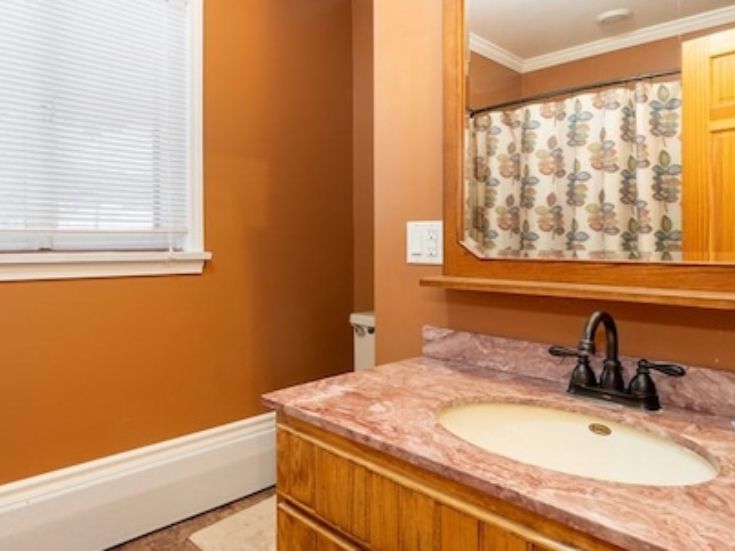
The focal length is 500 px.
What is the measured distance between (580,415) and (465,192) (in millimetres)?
615

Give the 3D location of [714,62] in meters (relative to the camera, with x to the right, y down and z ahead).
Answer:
(0.68, -0.43, 1.11)

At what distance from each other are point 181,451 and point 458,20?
1.87 metres

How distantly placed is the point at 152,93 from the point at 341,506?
1.68 meters

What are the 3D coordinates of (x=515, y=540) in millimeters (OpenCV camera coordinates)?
(198, 370, 783)

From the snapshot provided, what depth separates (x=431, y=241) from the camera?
1.53 m

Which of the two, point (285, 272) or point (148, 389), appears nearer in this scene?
point (148, 389)

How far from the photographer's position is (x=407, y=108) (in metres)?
1.54

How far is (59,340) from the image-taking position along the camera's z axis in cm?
168

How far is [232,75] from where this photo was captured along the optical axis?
2134mm

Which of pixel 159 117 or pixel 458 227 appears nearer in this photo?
pixel 458 227

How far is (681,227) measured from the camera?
1161 mm

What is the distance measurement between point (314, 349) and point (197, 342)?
68 centimetres

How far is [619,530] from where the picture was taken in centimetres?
68

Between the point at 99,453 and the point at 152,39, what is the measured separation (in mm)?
1630

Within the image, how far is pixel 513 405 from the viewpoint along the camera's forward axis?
120 cm

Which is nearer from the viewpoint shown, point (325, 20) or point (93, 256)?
point (93, 256)

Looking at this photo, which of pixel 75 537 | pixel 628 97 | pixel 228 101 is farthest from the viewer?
pixel 228 101

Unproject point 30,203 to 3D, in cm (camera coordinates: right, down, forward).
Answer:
(-117, -25, 158)

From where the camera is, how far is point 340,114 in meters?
2.66

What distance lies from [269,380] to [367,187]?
1.14m

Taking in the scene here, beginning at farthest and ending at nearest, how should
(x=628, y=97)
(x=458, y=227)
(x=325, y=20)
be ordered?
1. (x=325, y=20)
2. (x=458, y=227)
3. (x=628, y=97)

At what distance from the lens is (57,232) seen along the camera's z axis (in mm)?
1645
